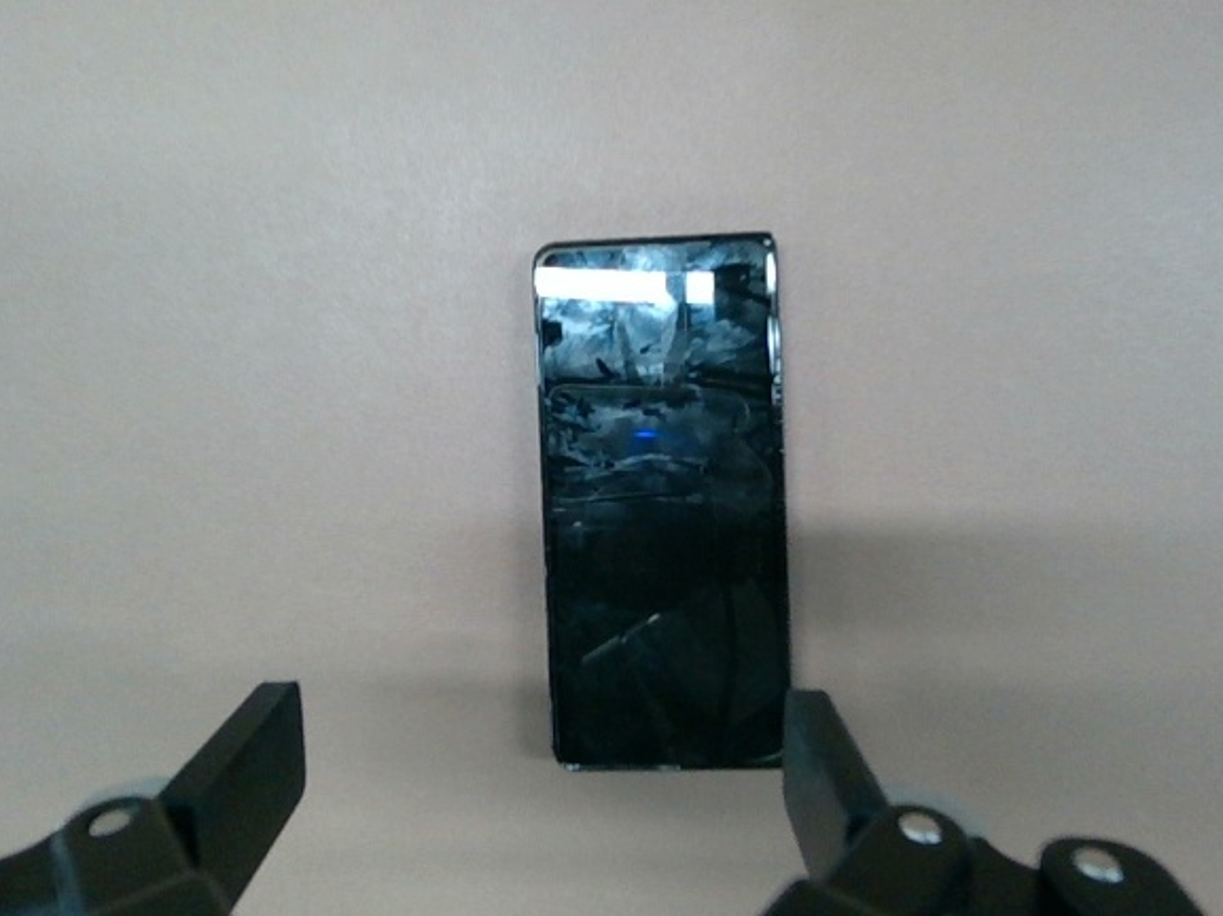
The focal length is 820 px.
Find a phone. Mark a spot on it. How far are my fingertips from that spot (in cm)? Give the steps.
Where the fingertips would meet: at (551, 709), depth ≈ 16.4 cm
Phone: at (653, 327), depth ≈ 23.0 cm
Forward = object depth − fingertip depth = 23.0 − 16.4 = 6.6 cm
Right of the fingertips ≈ 2.4 cm
Down from the fingertips ≈ -8.3 cm
Straight-line distance = √(forward² + right² + down²) = √(6.6² + 2.4² + (-8.3)²) = 10.9 cm
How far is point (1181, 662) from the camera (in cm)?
24.4
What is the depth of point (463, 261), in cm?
24.9
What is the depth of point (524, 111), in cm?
24.8
